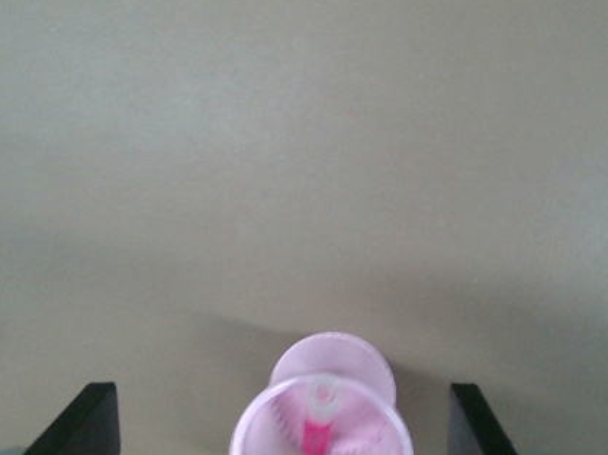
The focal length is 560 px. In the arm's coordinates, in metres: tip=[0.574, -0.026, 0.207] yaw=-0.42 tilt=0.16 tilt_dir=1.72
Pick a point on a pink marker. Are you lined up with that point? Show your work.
Pink marker: at (322, 387)
Going straight down, the gripper lands at: (332, 316)
Gap right in the image ≈ 0.001 m
Gap up in the image ≈ -0.020 m
Image right, in the arm's axes = (cos(yaw), sin(yaw)) = (cos(-0.42), sin(-0.42)) = (0.913, -0.408)
Image up, in the arm's axes = (-sin(yaw), cos(yaw)) = (0.408, 0.913)
Move = gap right × image right + gap up × image up = 0.001 × (0.913, -0.408) + (-0.020) × (0.408, 0.913) = (-0.007, -0.019) m
Target = tip + move = (0.574, -0.026) + (-0.007, -0.019) = (0.567, -0.045) m
Length of the move = √((-0.007)² + (-0.019)²) = 0.02025 m
Lined up (within 0.02 m)? 0.02025 ≥ 0.02, so no
